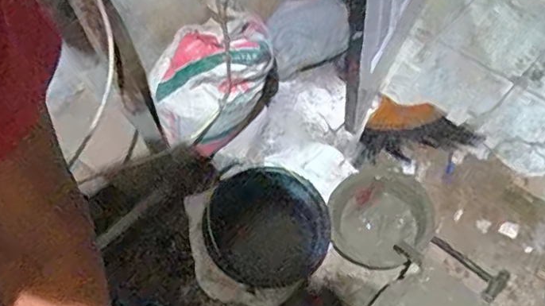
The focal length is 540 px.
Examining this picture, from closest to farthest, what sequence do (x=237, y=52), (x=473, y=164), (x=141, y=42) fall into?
(x=237, y=52)
(x=141, y=42)
(x=473, y=164)

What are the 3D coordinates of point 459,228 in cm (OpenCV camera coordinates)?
(50.8, 20.5, 146.9)

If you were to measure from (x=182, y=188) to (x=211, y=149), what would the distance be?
0.477 feet

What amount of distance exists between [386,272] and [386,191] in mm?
217

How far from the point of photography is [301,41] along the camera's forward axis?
171.7cm

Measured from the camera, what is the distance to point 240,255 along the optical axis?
143.7cm

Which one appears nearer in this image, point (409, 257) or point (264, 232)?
point (409, 257)

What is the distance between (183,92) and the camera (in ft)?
4.471

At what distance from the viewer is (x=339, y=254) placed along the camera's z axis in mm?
1411

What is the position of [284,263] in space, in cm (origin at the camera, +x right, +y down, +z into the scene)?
(3.2, 28.7, 140.7)

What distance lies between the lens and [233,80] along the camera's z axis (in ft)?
4.414

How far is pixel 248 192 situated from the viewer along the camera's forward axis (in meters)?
1.512

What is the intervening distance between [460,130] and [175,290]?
951mm

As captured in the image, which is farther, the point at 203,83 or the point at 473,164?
the point at 473,164

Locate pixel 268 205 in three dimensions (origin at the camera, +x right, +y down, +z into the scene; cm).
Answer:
(-1.2, 14.3, 147.7)

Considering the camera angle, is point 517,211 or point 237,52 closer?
point 237,52

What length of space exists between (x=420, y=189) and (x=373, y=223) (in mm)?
150

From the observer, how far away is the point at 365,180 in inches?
58.39

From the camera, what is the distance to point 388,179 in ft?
4.754

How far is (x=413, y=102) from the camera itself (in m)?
1.728

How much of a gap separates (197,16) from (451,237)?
887 millimetres

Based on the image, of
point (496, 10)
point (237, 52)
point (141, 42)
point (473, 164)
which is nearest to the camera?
point (237, 52)

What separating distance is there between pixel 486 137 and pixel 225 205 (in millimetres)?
799
